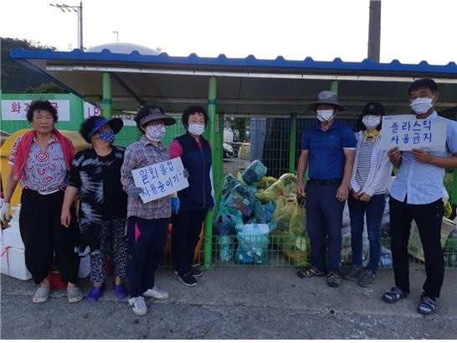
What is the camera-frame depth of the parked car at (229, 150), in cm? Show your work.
Opposite edges: (227, 143), (227, 158)
Physical size parallel to the image plane ≈ 38.9 cm
Size in the image = 158 - 143 = 15 px
Focal length ≈ 340 px
Depth = focal length * physical size / size in the image = 340 * 38.9 / 15 = 881.7 cm
